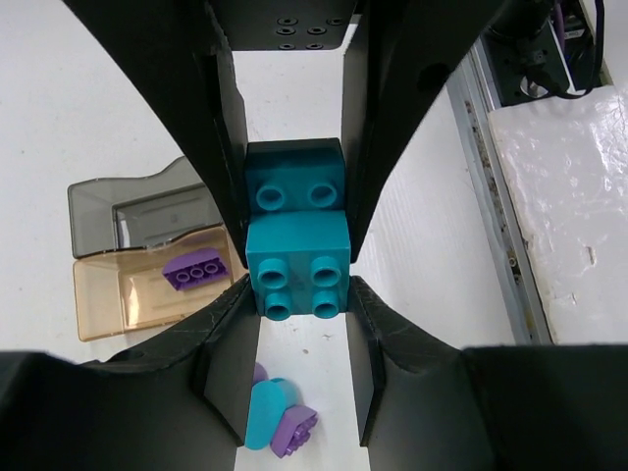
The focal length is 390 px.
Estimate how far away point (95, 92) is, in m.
0.485
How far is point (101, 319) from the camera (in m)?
0.391
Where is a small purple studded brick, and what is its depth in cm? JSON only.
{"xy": [194, 269], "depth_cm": 39.5}
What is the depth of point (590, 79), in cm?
40.6
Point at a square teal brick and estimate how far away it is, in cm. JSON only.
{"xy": [299, 249], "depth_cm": 11.6}
